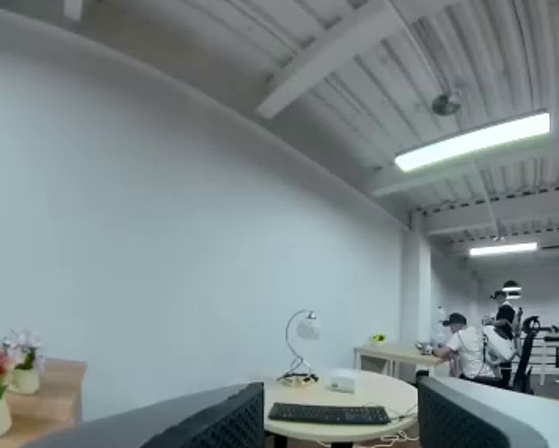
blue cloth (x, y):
no blue cloth in this image
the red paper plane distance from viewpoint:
not in the image
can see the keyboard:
yes
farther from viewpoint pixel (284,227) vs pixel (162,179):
pixel (284,227)
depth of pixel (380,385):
0.97 meters
